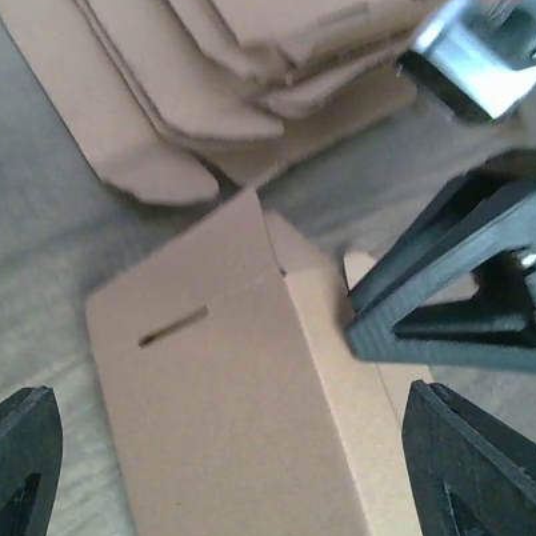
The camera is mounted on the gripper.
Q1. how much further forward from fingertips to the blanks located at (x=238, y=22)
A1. That'd be 32.1 cm.

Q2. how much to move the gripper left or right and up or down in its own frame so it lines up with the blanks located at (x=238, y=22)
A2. Move 0.5 cm right and 4.8 cm up.

